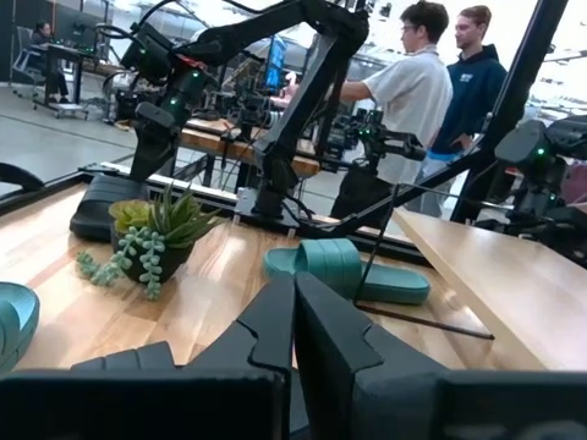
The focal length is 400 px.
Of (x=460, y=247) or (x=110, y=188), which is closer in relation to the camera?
(x=460, y=247)

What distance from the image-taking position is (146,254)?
16.77 inches

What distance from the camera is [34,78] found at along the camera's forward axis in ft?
15.90

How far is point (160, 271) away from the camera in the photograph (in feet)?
1.44

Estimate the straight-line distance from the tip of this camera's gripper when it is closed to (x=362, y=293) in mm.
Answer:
491

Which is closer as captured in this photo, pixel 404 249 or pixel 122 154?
pixel 404 249

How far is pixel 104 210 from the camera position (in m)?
0.55

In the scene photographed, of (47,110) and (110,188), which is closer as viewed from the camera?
(110,188)

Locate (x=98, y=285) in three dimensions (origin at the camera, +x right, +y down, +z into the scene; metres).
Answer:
(-0.225, 0.076, 0.439)

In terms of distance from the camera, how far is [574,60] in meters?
3.94

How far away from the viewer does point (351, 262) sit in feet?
1.86

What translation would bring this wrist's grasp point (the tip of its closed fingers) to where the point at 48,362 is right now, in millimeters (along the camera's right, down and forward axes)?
(-207, 100, 204)

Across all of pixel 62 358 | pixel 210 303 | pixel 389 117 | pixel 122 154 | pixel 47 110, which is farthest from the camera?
pixel 47 110

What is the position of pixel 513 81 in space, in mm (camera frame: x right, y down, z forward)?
(377, -240, 711)

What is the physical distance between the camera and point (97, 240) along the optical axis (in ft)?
1.77

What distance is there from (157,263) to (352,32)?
1.678ft

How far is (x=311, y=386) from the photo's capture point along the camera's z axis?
0.276 feet

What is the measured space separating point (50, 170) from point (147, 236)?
3588mm

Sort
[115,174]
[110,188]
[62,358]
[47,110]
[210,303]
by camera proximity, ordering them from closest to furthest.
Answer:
1. [62,358]
2. [210,303]
3. [110,188]
4. [115,174]
5. [47,110]

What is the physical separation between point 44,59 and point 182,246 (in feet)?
18.52

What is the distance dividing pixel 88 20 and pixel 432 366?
18.930 feet

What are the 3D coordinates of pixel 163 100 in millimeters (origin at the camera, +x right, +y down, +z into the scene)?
(-208, -190, 617)

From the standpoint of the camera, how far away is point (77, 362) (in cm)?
32.3

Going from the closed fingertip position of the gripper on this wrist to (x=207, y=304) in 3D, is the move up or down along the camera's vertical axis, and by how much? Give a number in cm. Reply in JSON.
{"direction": "down", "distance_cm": 8.1}

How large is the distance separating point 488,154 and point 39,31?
5.55 metres

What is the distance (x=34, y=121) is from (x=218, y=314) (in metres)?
5.73

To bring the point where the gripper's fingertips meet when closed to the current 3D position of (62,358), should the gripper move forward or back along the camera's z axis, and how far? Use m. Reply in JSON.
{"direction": "forward", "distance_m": 0.212}
